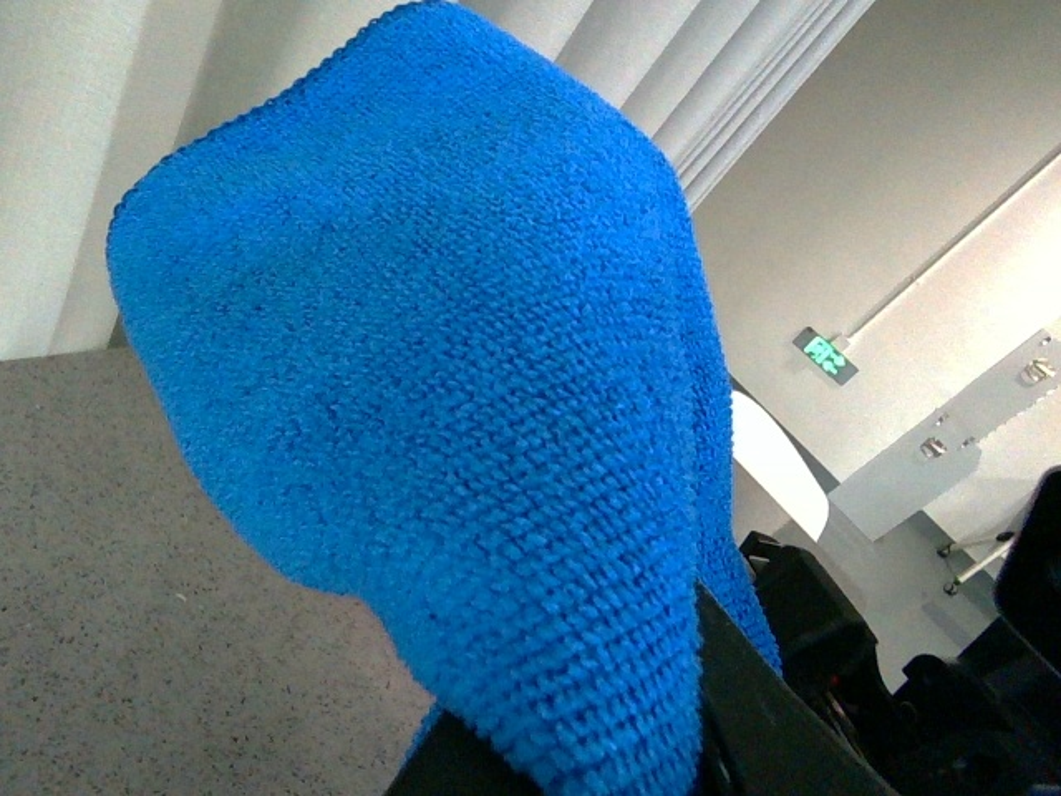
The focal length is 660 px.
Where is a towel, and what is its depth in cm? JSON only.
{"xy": [465, 417], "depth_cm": 7.4}
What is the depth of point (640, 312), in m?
0.09
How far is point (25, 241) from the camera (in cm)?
39.4
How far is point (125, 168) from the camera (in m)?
0.40
